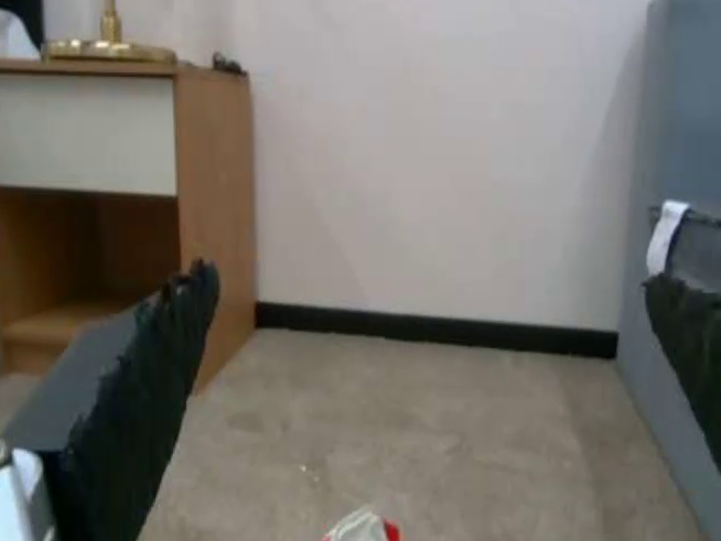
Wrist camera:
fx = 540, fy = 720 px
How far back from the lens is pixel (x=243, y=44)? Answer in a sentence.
The distance between the camera and pixel (x=243, y=44) comes out to 1234 millimeters.

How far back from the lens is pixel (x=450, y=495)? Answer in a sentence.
The distance between the camera and pixel (x=450, y=495) comes out to 764 millimeters.

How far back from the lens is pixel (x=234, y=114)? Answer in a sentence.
The distance between the camera and pixel (x=234, y=114) comes out to 1144 millimeters.

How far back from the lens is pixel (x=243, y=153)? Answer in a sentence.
The distance between the camera and pixel (x=243, y=153) comes out to 1188 millimeters.

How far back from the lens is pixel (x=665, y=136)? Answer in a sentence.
The distance between the camera and pixel (x=665, y=136) comes out to 949 millimeters.

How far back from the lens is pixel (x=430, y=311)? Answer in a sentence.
The distance between the camera and pixel (x=430, y=311) comes out to 1242 millimeters.

